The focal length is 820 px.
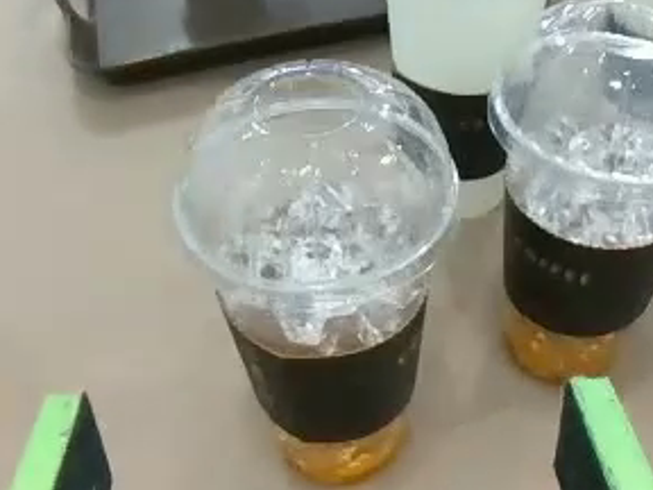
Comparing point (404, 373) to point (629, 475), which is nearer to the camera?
point (629, 475)

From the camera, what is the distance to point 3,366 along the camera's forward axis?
1.305 feet

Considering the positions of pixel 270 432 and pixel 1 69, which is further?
pixel 1 69

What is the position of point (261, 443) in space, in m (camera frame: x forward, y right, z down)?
(0.362, -0.030, 0.089)

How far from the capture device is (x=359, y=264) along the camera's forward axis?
23.0 cm

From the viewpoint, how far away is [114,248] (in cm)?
45.2

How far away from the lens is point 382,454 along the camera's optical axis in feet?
1.103

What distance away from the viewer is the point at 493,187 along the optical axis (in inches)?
17.24

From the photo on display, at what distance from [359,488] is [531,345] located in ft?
0.325

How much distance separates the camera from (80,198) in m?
0.482

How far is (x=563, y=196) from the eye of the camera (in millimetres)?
281

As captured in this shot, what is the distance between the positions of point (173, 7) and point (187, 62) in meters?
0.094

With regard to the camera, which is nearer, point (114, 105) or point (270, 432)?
point (270, 432)

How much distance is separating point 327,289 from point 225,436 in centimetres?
16.1

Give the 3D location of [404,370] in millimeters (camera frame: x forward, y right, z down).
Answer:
(294, 28, 46)

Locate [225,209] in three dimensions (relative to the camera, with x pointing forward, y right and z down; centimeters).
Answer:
(24.2, -3.0, -1.0)

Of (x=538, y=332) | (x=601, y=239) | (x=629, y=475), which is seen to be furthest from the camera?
(x=538, y=332)

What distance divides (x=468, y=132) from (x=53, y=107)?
30.4cm

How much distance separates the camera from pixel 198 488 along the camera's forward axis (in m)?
0.347

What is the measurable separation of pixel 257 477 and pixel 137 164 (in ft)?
0.750

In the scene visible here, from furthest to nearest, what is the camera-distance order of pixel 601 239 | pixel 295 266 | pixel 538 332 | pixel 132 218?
pixel 132 218, pixel 538 332, pixel 601 239, pixel 295 266

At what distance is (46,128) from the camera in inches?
20.94

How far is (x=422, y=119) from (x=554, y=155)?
46mm
